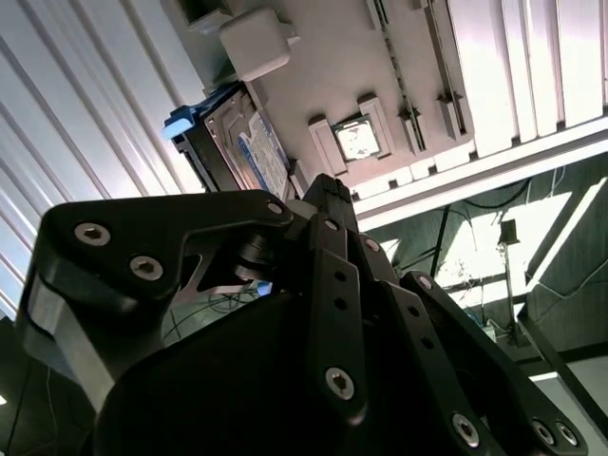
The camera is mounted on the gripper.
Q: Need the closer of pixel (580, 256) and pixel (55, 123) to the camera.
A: pixel (55, 123)
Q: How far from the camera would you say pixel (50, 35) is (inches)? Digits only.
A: 12.5
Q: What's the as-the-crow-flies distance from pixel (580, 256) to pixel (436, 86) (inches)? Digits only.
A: 57.0
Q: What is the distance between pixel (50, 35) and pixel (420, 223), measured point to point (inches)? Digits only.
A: 47.5
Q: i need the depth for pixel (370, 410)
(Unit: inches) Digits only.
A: 2.8
